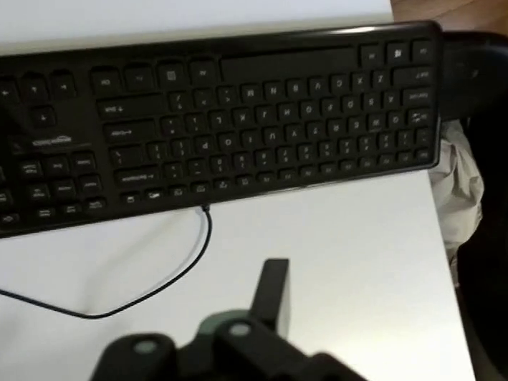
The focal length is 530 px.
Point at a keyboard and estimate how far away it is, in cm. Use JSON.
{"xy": [30, 142], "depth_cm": 39.6}
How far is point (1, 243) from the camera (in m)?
0.445
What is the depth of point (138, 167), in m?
0.427
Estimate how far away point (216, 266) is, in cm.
51.1
